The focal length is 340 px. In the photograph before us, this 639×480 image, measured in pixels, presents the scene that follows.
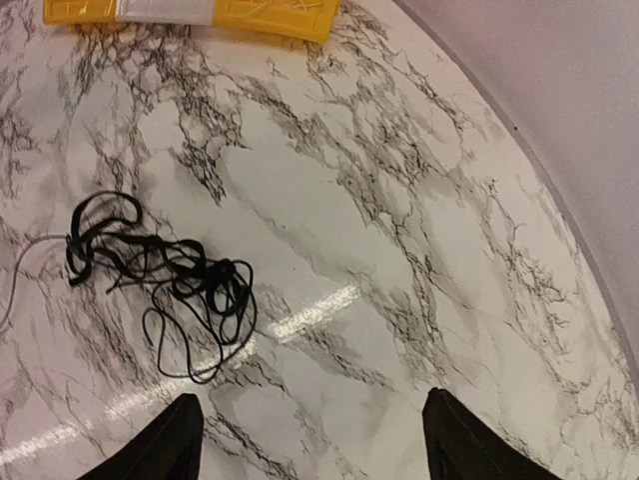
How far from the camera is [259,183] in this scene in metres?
0.278

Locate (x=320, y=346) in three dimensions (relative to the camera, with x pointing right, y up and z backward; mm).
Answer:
(7, -80, -246)

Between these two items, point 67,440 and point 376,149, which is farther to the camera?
point 376,149

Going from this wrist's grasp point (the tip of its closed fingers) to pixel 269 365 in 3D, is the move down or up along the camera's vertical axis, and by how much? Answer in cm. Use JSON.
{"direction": "down", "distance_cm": 4.1}

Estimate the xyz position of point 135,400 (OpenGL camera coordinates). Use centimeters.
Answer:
(-13.1, -12.1, -21.4)

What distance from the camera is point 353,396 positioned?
237 millimetres

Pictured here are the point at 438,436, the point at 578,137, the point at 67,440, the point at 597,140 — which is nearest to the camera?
the point at 438,436

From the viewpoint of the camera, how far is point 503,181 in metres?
0.316

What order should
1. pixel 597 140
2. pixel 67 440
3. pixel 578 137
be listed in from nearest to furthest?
pixel 67 440 < pixel 597 140 < pixel 578 137

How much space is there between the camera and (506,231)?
0.977 feet

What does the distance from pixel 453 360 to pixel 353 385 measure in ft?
0.285

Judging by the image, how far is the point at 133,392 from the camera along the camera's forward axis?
0.708 ft

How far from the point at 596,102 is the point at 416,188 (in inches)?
8.62

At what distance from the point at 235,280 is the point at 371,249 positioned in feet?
0.361

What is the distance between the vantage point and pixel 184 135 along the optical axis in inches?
11.17

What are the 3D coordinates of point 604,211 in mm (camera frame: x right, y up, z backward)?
(328, 29, -287)

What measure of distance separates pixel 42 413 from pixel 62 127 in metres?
0.267

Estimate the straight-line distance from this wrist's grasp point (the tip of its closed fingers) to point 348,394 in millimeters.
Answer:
160

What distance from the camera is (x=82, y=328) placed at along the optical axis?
0.732ft

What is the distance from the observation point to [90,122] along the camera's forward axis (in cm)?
27.7

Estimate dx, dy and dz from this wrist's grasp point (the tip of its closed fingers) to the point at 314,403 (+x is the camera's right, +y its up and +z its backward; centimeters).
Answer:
(0.1, -6.9, -13.9)

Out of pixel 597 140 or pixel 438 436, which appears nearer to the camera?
pixel 438 436

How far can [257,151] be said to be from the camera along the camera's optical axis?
28.7 cm

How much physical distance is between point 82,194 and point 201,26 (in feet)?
0.749

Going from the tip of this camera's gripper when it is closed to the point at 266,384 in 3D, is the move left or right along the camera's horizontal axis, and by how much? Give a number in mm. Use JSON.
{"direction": "left", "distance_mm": 34}

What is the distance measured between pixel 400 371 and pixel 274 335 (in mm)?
102
